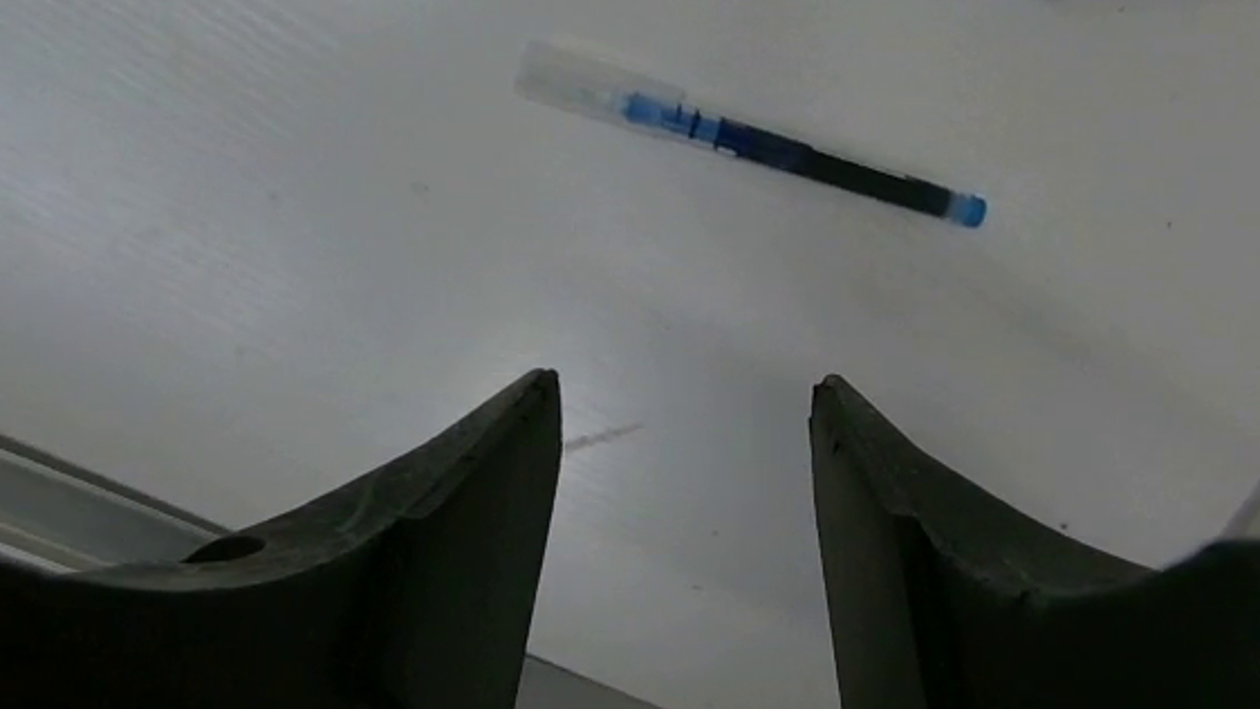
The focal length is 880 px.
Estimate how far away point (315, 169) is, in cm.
23.4
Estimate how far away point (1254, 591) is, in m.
0.03
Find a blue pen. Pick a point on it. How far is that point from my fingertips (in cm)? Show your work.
Where the fingertips would meet: pixel (682, 392), depth ≈ 14.9 cm
Blue pen: pixel (570, 81), depth ≈ 23.9 cm
Ahead = object depth − fingertip depth = 23.9 − 14.9 = 9.0 cm
Right of the fingertips ≈ -3.4 cm
Down from the fingertips ≈ -7.2 cm
Total distance = √(ahead² + right² + down²) = √(9.0² + (-3.4)² + (-7.2)²) = 12.0 cm
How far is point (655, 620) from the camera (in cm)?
28.8
